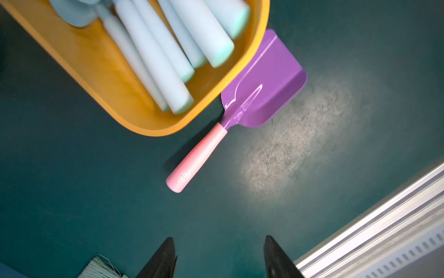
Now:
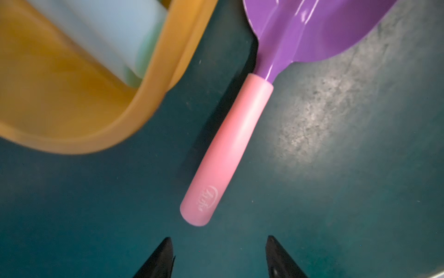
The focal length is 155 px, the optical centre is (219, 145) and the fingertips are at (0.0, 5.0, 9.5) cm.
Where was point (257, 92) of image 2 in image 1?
[219, 132]
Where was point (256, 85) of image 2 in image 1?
[219, 128]
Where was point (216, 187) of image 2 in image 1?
[190, 171]
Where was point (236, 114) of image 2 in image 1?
[208, 138]
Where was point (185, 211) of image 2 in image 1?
[169, 182]
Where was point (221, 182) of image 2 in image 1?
[193, 170]
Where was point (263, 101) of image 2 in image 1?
[221, 136]
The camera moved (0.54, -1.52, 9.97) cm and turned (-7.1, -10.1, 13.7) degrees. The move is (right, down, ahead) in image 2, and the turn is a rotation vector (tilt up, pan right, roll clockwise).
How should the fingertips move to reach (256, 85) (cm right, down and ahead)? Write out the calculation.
Match in image 1: (219, 128)
Lens distortion: small
Corrected for the turn = (219, 128) rotated by (7.1, 10.1, -13.7) degrees = (240, 105)
Shift in y = 105 - 85 = 20 px
Pixels from centre = 105 - 145 = -40 px
Depth = (focal length * move down - pixels from centre * move ahead) / shift = (155 * (-1.52) - (-40) * 9.97) / 20 = (-235.6 - (-398.8)) / 20 = 163.2 / 20 = 8.2 cm
Right of the camera ~ 1.9 cm
Down from the camera ~ -3.0 cm
Offset = (right, down, depth) - fingertips = (1.9, -3.0, 8.2) - (0.0, 5.0, 9.5) = (1.9, -8.0, -1.3) cm
Is that point where the fingertips would close? no
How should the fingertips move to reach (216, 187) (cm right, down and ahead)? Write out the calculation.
Match in image 1: (190, 171)
Lens distortion: small
Corrected for the turn = (190, 171) rotated by (7.1, 10.1, -13.7) degrees = (222, 154)
Shift in y = 154 - 187 = -33 px
Pixels from centre = 154 - 145 = 9 px
Depth = (focal length * move down - pixels from centre * move ahead) / shift = (155 * (-1.52) - 9 * 9.97) / (-33) = (-235.6 - 89.73) / (-33) = -325.33 / (-33) = 9.9 cm
Right of the camera ~ -0.2 cm
Down from the camera ~ 2.5 cm
Offset = (right, down, depth) - fingertips = (-0.2, 2.5, 9.9) - (0.0, 5.0, 9.5) = (-0.2, -2.5, 0.4) cm
Is that point where the fingertips would close? no
